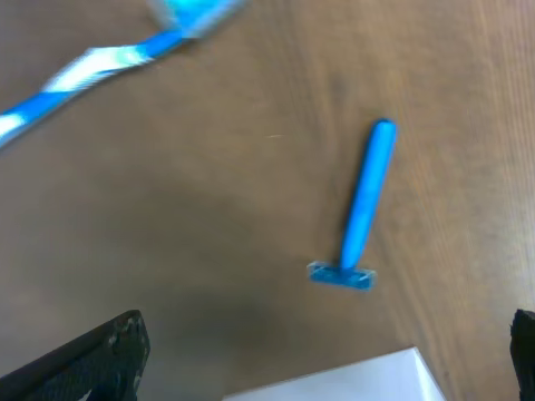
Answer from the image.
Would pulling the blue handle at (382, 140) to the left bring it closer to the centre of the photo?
yes

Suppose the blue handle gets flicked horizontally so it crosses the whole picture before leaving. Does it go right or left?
left

